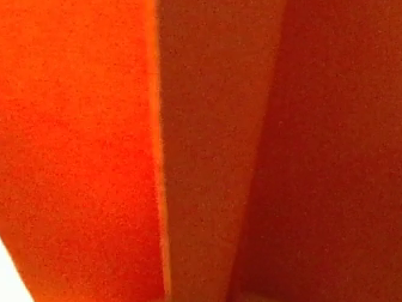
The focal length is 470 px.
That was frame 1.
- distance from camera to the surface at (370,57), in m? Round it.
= 0.09
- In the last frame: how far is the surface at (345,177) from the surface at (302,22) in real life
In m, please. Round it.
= 0.03
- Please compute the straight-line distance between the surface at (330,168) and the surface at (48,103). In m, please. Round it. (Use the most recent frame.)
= 0.05
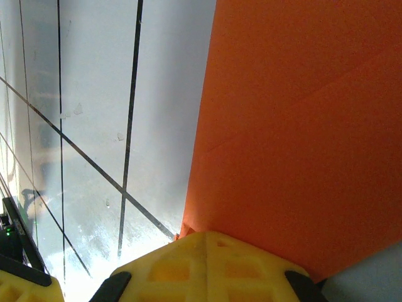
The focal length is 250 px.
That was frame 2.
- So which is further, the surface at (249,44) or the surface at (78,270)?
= surface at (78,270)
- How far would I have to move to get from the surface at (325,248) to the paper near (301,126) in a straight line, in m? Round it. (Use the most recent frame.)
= 0.03
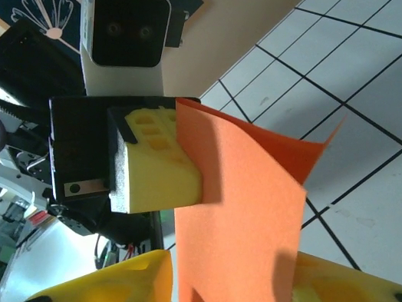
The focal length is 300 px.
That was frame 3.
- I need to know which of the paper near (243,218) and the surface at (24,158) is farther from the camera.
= surface at (24,158)
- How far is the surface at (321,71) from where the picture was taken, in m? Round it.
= 0.41
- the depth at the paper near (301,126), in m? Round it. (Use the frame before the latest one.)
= 0.06
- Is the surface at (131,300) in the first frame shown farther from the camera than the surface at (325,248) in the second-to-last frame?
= Yes.
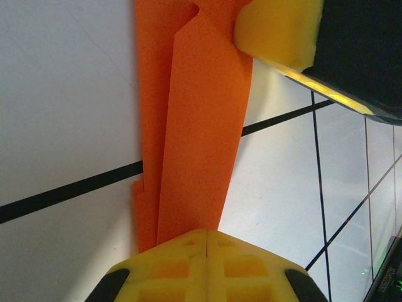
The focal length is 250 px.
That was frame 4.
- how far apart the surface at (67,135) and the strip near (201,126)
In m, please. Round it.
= 0.05
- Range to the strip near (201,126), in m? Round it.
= 0.09
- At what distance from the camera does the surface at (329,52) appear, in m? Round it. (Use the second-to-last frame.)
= 0.42
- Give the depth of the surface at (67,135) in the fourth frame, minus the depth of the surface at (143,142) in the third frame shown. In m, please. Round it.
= -0.07
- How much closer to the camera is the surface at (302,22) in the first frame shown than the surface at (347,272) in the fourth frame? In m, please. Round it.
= 0.12
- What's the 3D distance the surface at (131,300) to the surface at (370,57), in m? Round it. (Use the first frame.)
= 0.06
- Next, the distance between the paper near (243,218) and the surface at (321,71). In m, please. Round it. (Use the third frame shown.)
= 0.37
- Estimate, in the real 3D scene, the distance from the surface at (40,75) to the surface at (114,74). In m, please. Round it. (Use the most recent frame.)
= 0.02
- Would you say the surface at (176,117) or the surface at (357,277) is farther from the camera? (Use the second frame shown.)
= surface at (176,117)
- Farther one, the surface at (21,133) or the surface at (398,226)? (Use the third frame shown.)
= surface at (21,133)
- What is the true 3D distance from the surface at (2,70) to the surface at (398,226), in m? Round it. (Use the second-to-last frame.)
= 0.31
